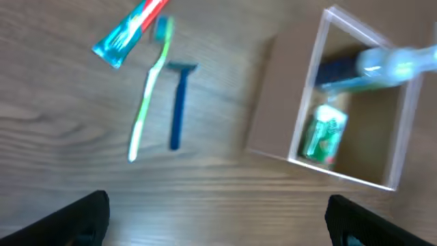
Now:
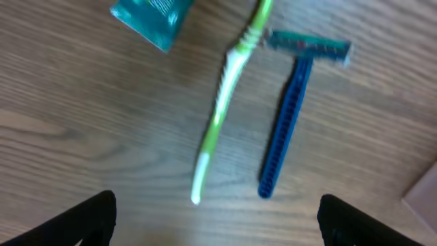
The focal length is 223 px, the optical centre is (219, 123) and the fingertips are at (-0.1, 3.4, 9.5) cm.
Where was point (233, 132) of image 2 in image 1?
[153, 113]
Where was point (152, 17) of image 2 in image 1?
[113, 51]
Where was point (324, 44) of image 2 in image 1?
[190, 65]
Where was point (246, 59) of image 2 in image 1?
[158, 74]
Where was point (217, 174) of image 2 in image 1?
[144, 141]
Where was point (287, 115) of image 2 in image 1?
[181, 101]
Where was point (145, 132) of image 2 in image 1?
[98, 116]
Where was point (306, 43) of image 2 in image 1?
[183, 64]
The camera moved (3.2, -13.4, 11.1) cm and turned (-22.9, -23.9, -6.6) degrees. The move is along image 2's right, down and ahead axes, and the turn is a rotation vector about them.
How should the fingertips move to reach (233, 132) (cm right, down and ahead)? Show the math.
Same point in image 1: (153, 113)
Lens distortion: small
Corrected for the turn = (153, 113) rotated by (22.9, 23.9, 6.6) degrees = (254, 15)
Shift in y = 15 − 132 = -117 px
Pixels from centre = 15 − 123 = -108 px
Depth = (focal length × move down − pixels from centre × move ahead) / shift = (223 × (-13.4) − (-108) × 11.1) / (-117) = (-2988.2 − (-1198.8)) / (-117) = -1789.4 / (-117) = 15.3 cm
Right of the camera = (x − centre x) × depth / focal length = (233 − 219) × 15.3 / 223 = 1.0 cm
Down from the camera = (y − centre y) × depth / focal length = (132 − 123) × 15.3 / 223 = 0.6 cm
From the fingertips = (right, down, depth) − fingertips = (1.0, 0.6, 15.3) − (-0.1, 3.4, 9.5) = (1.1, -2.8, 5.8) cm
Is that point where the fingertips would close? no
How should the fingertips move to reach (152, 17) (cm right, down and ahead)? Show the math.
Same point in image 1: (113, 51)
Lens distortion: small
Corrected for the turn = (113, 51) rotated by (22.9, 23.9, 6.6) degrees = (217, -63)
Shift in y = -63 − 17 = -80 px
Pixels from centre = -63 − 123 = -186 px
Depth = (focal length × move down − pixels from centre × move ahead) / shift = (223 × (-13.4) − (-186) × 11.1) / (-80) = (-2988.2 − (-2064.6)) / (-80) = -923.6 / (-80) = 11.5 cm
Right of the camera = (x − centre x) × depth / focal length = (152 − 219) × 11.5 / 223 = -3.5 cm
Down from the camera = (y − centre y) × depth / focal length = (17 − 123) × 11.5 / 223 = -5.5 cm
From the fingertips = (right, down, depth) − fingertips = (-3.5, -5.5, 11.5) − (-0.1, 3.4, 9.5) = (-3.4, -8.9, 2.0) cm
Is that point where the fingertips would close? no
